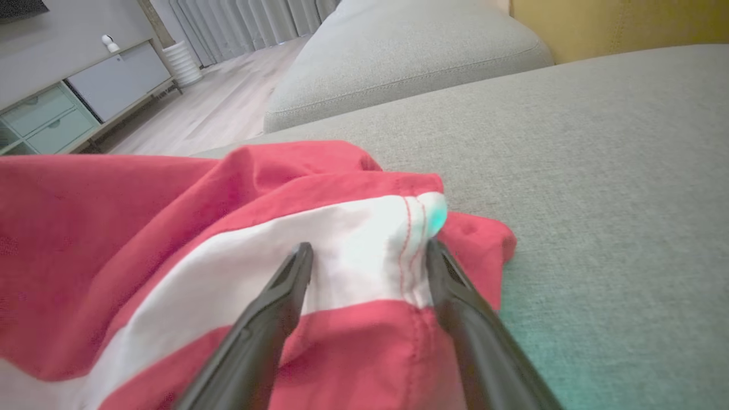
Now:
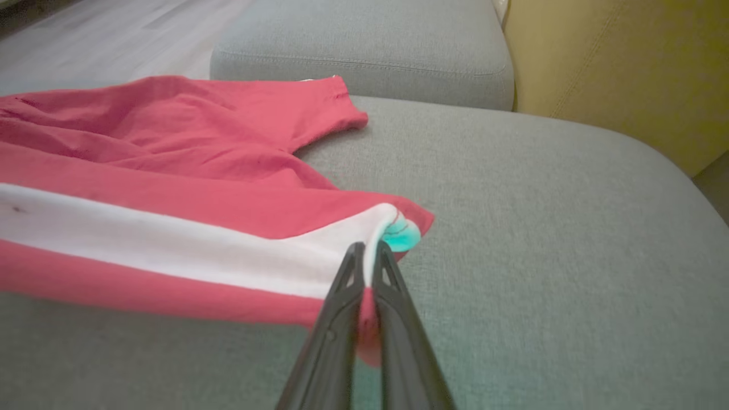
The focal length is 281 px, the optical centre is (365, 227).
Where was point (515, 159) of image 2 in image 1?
[621, 79]
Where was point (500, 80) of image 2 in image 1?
[539, 52]
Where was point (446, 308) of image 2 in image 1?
[665, 201]
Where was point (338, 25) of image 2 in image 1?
[370, 58]
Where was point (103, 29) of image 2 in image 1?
[151, 150]
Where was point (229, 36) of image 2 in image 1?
[277, 99]
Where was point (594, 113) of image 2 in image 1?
[653, 43]
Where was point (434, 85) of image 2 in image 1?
[478, 75]
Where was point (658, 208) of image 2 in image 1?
out of view
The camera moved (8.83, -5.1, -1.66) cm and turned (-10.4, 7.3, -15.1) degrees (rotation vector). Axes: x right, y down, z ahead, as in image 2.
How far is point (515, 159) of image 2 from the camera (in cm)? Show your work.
Same point in image 1: (621, 79)
Lens distortion: too large to triangulate
Estimated depth ≈ 26.1 cm
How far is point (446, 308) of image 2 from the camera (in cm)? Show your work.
Same point in image 1: (665, 201)
Lens distortion: too large to triangulate
Estimated depth ≈ 17.2 cm
